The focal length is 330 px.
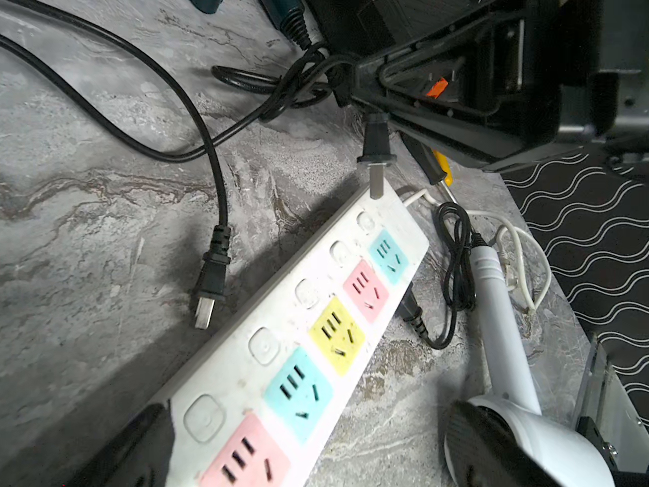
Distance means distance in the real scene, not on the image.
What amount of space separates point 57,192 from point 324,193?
18.5 centimetres

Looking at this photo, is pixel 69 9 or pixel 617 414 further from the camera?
pixel 617 414

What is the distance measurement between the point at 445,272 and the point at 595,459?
0.579 ft

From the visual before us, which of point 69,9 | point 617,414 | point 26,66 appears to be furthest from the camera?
point 617,414

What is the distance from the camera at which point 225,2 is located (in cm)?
28.9

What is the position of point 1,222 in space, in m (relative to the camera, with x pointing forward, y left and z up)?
(0.146, 0.147, 0.009)

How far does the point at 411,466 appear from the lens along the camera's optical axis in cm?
24.8

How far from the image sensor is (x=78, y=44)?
19.4 centimetres

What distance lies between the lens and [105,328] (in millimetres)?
158

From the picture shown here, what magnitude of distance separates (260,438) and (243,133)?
0.635 ft

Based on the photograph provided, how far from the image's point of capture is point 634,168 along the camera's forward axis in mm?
165

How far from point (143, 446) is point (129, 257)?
0.12m

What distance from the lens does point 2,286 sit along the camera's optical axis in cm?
13.9

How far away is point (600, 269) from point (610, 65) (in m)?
0.56

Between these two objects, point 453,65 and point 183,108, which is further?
point 183,108

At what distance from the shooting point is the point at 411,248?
0.939 ft

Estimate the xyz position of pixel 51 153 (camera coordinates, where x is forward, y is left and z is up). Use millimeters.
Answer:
(167, 142, 44)

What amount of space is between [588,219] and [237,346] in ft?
2.07

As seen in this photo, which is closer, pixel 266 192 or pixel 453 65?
pixel 453 65

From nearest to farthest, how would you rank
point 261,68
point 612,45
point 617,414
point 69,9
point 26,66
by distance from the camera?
point 612,45, point 26,66, point 69,9, point 261,68, point 617,414

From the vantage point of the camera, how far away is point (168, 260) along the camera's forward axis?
7.34 inches

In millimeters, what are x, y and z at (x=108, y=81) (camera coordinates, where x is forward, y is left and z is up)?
(198, 133, 94)

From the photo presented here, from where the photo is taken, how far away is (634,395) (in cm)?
58.2
